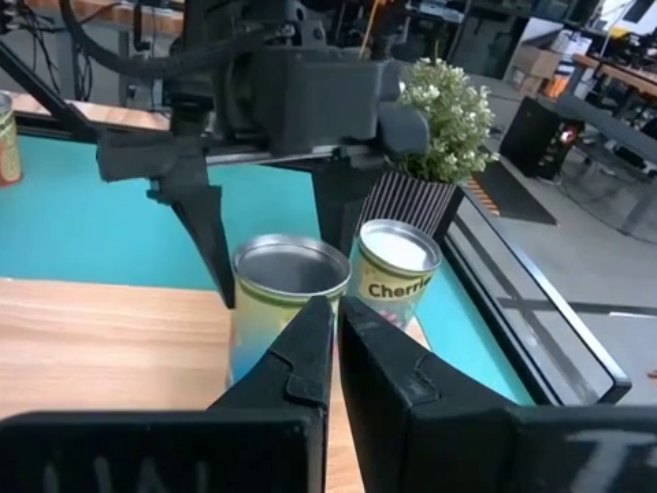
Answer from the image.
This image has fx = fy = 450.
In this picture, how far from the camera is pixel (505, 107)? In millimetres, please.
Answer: 4669 mm
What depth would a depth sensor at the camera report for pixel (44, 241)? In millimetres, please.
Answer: 456 mm
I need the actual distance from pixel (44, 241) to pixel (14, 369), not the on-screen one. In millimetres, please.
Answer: 206 mm
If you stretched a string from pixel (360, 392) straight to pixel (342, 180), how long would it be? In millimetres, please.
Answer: 199 mm
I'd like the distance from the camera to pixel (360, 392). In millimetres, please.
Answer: 84 mm
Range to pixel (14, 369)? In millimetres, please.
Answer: 291 mm
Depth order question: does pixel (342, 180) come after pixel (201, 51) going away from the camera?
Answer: yes
